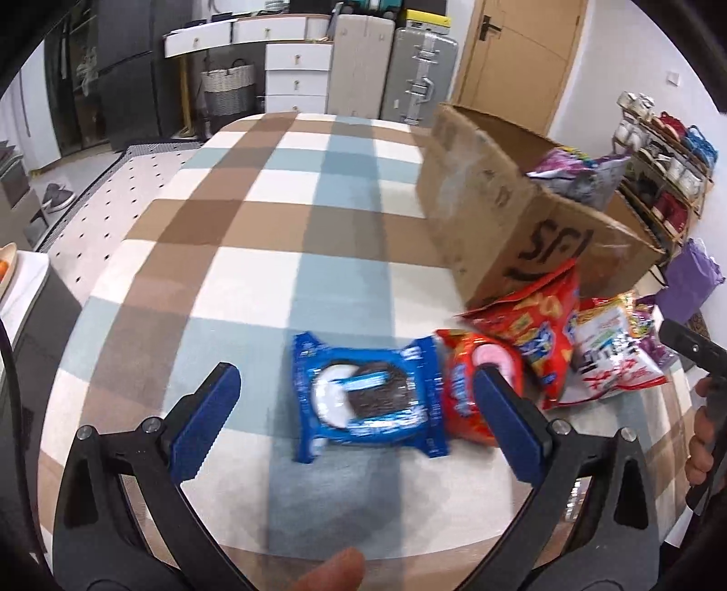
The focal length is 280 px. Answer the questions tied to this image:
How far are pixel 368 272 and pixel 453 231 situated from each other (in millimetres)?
72

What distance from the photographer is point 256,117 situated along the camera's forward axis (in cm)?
40.7

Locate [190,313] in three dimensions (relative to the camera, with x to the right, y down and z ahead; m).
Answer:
(-0.107, 0.019, 0.159)

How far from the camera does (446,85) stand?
1.166 m

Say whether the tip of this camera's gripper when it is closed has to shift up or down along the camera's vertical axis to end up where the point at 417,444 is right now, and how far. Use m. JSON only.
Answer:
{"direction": "down", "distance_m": 0.041}

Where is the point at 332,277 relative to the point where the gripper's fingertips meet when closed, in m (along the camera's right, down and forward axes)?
(-0.016, -0.040, 0.064)

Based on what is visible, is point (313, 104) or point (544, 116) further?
point (544, 116)

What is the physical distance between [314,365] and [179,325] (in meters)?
0.099

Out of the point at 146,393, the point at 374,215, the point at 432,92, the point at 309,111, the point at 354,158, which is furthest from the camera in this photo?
the point at 309,111

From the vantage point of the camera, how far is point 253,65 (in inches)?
46.24

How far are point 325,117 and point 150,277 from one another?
0.394m

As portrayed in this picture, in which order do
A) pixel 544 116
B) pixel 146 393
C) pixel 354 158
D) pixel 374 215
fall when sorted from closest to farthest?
pixel 146 393
pixel 374 215
pixel 354 158
pixel 544 116

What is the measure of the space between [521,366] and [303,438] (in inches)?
4.93

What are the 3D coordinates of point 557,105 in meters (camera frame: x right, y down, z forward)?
(1.673, -1.486, 1.490)

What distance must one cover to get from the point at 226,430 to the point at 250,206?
19.1 centimetres

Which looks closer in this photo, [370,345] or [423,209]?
[370,345]

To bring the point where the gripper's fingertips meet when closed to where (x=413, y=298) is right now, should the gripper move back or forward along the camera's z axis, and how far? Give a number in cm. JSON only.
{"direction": "forward", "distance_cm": 6.1}

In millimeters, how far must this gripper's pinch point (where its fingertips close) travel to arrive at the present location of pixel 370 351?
8

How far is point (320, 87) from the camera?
1.231 m

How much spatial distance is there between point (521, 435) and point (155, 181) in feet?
4.969

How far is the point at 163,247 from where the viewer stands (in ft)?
0.628

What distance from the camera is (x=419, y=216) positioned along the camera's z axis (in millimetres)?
257

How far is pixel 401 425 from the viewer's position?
11.2 centimetres

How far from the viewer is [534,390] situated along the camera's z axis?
0.151 m

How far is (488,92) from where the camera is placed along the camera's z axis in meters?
1.552

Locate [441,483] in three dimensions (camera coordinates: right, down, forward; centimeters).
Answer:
(4.5, 10.4, 11.4)

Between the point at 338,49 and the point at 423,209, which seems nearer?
the point at 423,209
